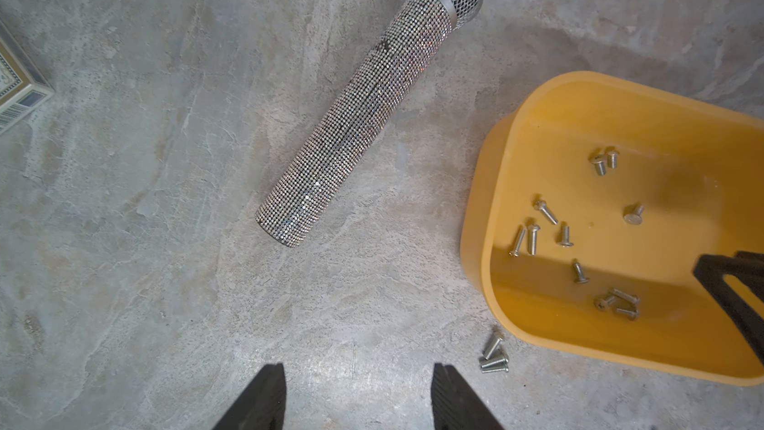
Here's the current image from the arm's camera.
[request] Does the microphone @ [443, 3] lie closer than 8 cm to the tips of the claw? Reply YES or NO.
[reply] NO
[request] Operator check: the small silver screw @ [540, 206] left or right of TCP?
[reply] right
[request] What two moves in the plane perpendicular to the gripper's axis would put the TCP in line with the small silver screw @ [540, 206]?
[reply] 14.4 cm right and 2.9 cm down
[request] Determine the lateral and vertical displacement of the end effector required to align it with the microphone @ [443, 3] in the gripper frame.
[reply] 5.3 cm right and 10.5 cm up
